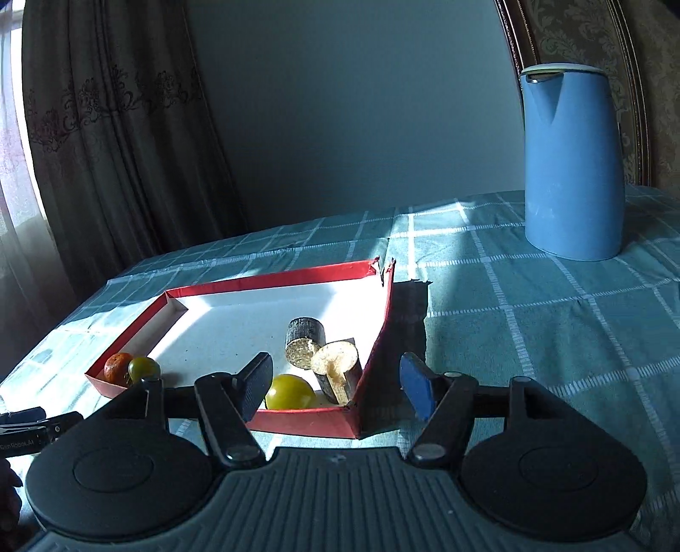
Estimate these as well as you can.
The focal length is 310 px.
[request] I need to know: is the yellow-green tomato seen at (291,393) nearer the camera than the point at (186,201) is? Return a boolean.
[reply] True
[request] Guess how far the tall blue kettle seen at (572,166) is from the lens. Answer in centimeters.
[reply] 26
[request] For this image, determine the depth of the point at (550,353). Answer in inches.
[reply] 8
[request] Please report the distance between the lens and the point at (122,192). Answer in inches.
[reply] 35
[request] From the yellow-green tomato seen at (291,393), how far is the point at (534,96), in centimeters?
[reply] 38
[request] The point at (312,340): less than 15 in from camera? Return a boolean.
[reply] True
